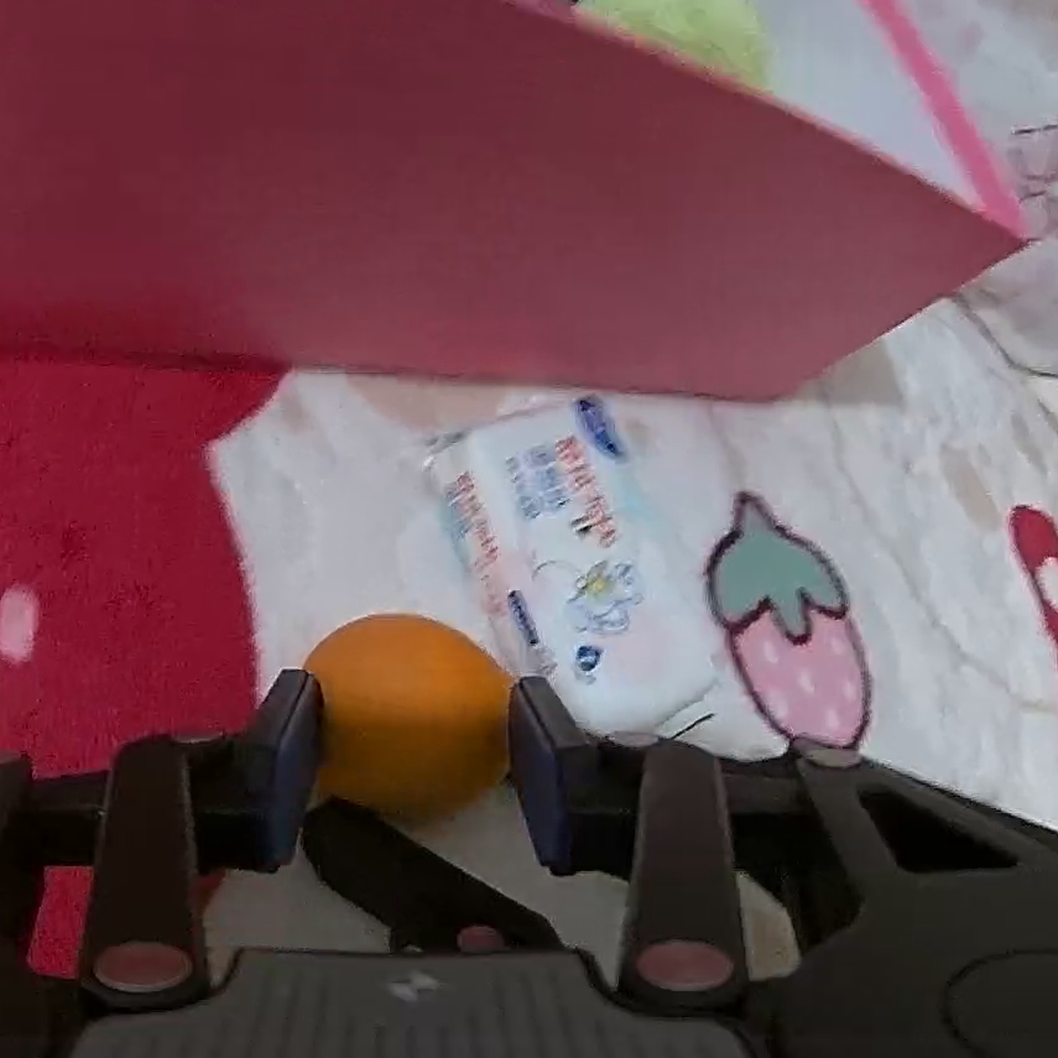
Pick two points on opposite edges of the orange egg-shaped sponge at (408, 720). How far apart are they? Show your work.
Real size: about 3.4 cm
Endpoints: (408, 614), (408, 817)
Size in the image = 817 - 614 = 203 px
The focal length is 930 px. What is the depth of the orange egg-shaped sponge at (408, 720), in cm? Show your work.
Distance = focal length * real size / size in the image = 930 * 3.4 / 203 = 15.6 cm
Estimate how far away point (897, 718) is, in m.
0.256
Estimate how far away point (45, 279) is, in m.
0.149
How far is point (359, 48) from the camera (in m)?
0.115
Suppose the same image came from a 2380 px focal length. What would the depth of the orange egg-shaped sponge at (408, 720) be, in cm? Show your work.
Distance = focal length * real size / size in the image = 2380 * 3.4 / 203 = 39.9 cm
